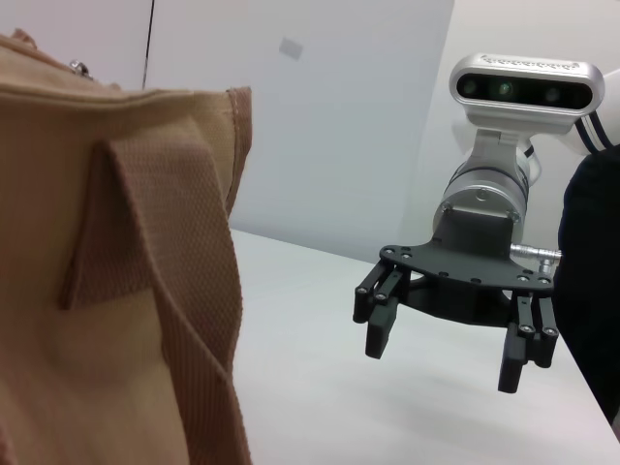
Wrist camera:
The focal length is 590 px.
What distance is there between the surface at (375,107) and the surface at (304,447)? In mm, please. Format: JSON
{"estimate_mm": 562}

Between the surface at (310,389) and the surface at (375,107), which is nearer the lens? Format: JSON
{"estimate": "surface at (310,389)"}

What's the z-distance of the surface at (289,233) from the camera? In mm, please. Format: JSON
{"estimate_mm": 905}

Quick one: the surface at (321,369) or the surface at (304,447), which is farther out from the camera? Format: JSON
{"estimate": "surface at (321,369)"}

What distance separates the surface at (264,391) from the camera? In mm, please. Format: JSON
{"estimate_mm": 444}

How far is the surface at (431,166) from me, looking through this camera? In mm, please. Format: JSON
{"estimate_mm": 1352}

